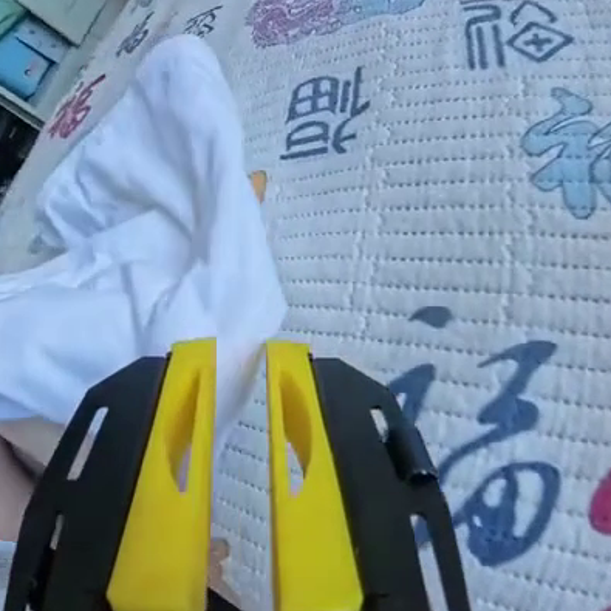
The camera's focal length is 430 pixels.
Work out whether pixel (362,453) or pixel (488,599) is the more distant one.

I'd go with pixel (488,599).

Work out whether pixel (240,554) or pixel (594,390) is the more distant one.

I'd go with pixel (240,554).

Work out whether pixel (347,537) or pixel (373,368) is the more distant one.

I'd go with pixel (373,368).

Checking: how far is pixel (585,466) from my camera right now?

The camera is 5.4 inches from pixel (585,466).

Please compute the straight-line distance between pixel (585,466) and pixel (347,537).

Around 4.9 inches, point to point.

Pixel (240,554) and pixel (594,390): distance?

7.1 inches

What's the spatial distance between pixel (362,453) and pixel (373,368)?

Around 4.5 inches, point to point.

